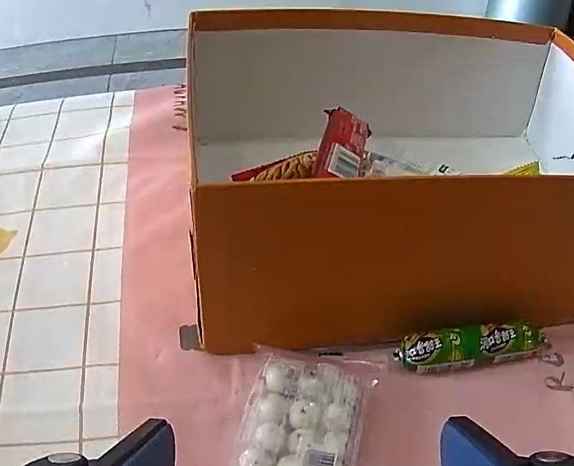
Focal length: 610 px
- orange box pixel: x=429, y=262
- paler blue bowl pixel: Not in view
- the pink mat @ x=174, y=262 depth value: 388 millimetres
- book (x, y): Can't see any book
